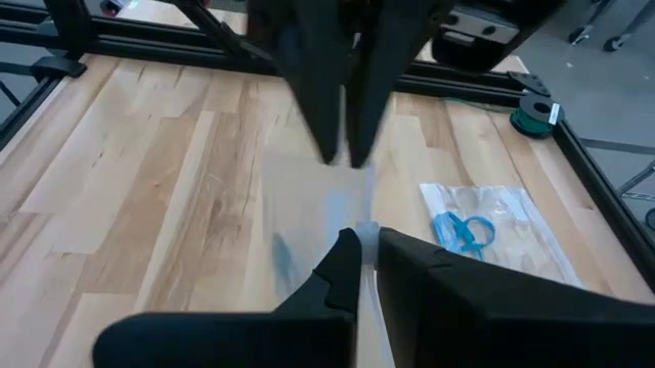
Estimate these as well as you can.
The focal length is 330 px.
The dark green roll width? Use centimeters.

6

